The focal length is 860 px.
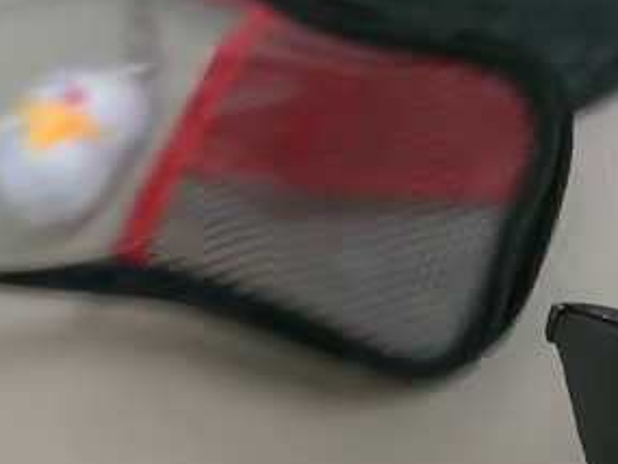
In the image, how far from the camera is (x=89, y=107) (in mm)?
307

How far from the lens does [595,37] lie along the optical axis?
0.289m

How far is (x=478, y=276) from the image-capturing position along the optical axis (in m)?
0.243

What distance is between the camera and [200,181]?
0.284 m

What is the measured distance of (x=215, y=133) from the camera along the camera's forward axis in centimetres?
29.5

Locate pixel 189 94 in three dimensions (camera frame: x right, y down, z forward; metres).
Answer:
(-0.044, -0.050, 0.309)

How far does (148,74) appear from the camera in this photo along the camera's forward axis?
1.039 ft

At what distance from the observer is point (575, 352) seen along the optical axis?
0.345 feet

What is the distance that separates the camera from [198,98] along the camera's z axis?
306 mm

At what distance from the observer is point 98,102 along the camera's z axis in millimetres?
309
